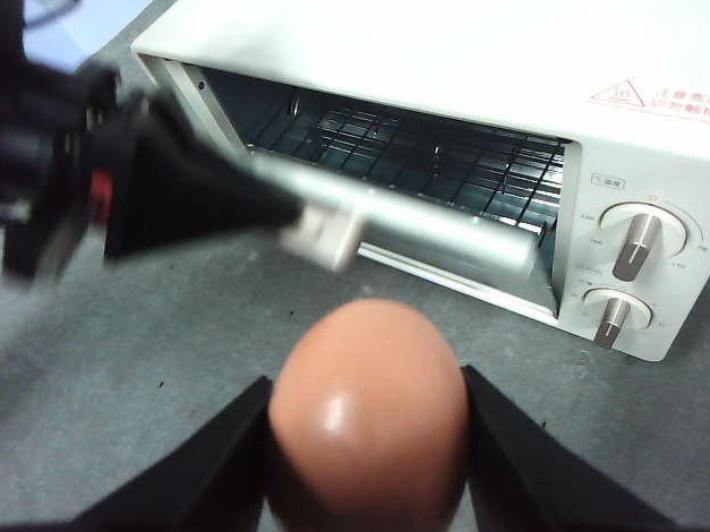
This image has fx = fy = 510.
greater camera distance (the oven at (445,52), the reddish-brown egg at (366,437)) - the oven
nearer of pixel (470,395) and pixel (84,349) - pixel (470,395)
pixel (391,155)/pixel (467,37) closer to camera - pixel (467,37)
pixel (429,291) depth from viewpoint - 418 mm
pixel (507,480) depth value - 83 mm
